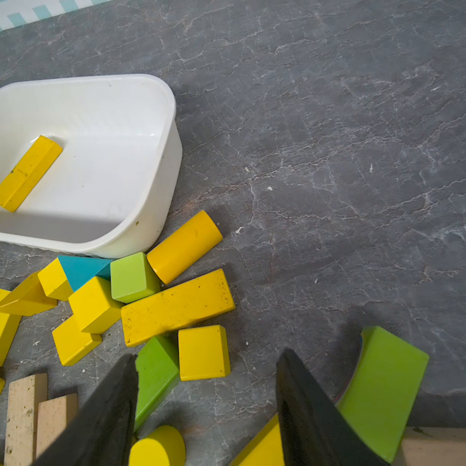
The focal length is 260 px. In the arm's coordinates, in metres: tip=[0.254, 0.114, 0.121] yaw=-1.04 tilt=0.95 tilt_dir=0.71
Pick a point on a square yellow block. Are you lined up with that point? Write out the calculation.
Square yellow block: pixel (202, 352)
Spot straight below the gripper: (240, 370)
Gap right in the picture ~ -0.022 m
Gap up in the picture ~ 0.010 m
Picture right, in the arm's axes = (cos(yaw), sin(yaw)) = (cos(-1.04), sin(-1.04)) = (0.506, -0.862)
Picture up, in the arm's axes = (-sin(yaw), cos(yaw)) = (0.862, 0.506)
Move = gap right * picture right + gap up * picture up = -0.022 * (0.506, -0.862) + 0.010 * (0.862, 0.506) = (-0.003, 0.024) m
Goal = tip + move = (0.254, 0.114) + (-0.003, 0.024) = (0.251, 0.138) m
Distance to move = sqrt((-0.003)**2 + 0.024**2) = 0.024 m
Lined up (within 0.02 m)? 0.024 >= 0.02, so no
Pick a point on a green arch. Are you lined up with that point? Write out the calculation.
Green arch: pixel (381, 387)
Spot straight below the gripper: (240, 370)
Gap right in the picture ~ 0.082 m
Gap up in the picture ~ -0.006 m
Picture right, in the arm's axes = (cos(yaw), sin(yaw)) = (cos(-1.04), sin(-1.04)) = (0.506, -0.862)
Picture up, in the arm's axes = (-sin(yaw), cos(yaw)) = (0.862, 0.506)
Move = gap right * picture right + gap up * picture up = 0.082 * (0.506, -0.862) + (-0.006) * (0.862, 0.506) = (0.036, -0.074) m
Goal = tip + move = (0.254, 0.114) + (0.036, -0.074) = (0.290, 0.040) m
Distance to move = sqrt(0.036**2 + (-0.074)**2) = 0.082 m
Lined up (within 0.02 m)? 0.082 >= 0.02, so no
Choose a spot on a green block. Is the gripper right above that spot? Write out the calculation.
Green block: pixel (156, 371)
Spot straight below the gripper: (240, 370)
Gap right in the picture ~ -0.054 m
Gap up in the picture ~ -0.001 m
Picture right, in the arm's axes = (cos(yaw), sin(yaw)) = (cos(-1.04), sin(-1.04)) = (0.506, -0.862)
Picture up, in the arm's axes = (-sin(yaw), cos(yaw)) = (0.862, 0.506)
Move = gap right * picture right + gap up * picture up = -0.054 * (0.506, -0.862) + (-0.001) * (0.862, 0.506) = (-0.028, 0.046) m
Goal = tip + move = (0.254, 0.114) + (-0.028, 0.046) = (0.226, 0.160) m
Distance to move = sqrt((-0.028)**2 + 0.046**2) = 0.054 m
Lined up (within 0.02 m)? 0.054 >= 0.02, so no
